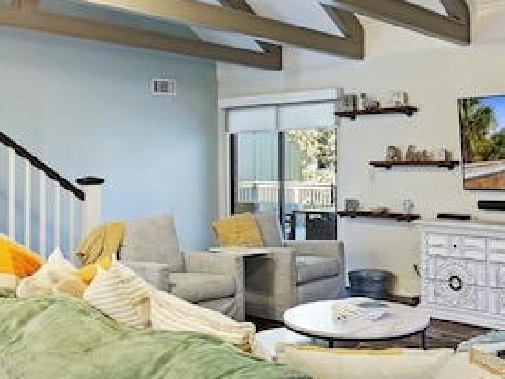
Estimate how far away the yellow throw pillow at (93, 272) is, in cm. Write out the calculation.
Edges: (80, 281), (113, 254)
Actual size ≈ 18.3 cm
Apparent size = √((113 − 80)² + (281 − 254)²) = 43 px
Focal length ≈ 630 px
Distance from the camera = focal length × actual size / apparent size = 630 × 18.3 / 43 = 268.1 cm
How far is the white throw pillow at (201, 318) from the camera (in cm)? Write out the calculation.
Edges: (147, 305), (255, 341)
Actual size ≈ 38.3 cm
Apparent size = √((255 − 147)² + (341 − 305)²) = 114 px
Distance from the camera = focal length × actual size / apparent size = 630 × 38.3 / 114 = 211.7 cm
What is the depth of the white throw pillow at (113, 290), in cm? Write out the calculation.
Edges: (88, 283), (150, 324)
Actual size ≈ 26.9 cm
Apparent size = √((150 − 88)² + (324 − 283)²) = 74 px
Distance from the camera = focal length × actual size / apparent size = 630 × 26.9 / 74 = 229.0 cm
